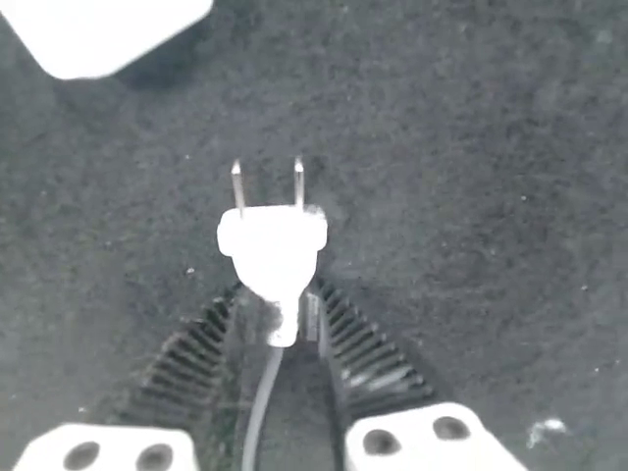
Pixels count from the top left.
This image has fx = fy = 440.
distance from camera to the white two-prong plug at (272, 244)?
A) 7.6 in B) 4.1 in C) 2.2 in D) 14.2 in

B

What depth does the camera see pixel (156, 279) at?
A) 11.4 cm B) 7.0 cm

A

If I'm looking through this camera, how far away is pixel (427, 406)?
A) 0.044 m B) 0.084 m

B

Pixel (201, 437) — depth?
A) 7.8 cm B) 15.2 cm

A

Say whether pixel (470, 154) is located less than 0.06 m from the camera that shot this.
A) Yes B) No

B

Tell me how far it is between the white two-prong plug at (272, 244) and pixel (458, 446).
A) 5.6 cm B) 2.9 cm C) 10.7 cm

A

